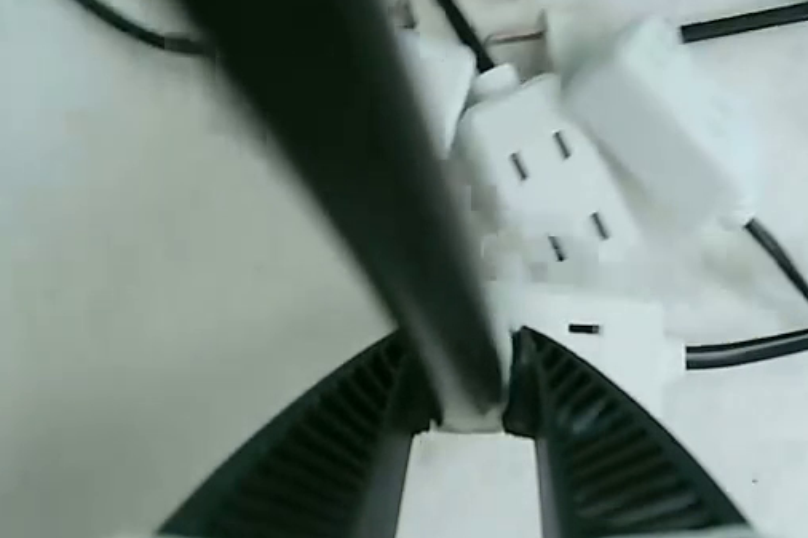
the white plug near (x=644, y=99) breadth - 3.0 centimeters
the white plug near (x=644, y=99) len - 5.5 centimeters
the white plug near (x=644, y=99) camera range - 17.6 centimeters
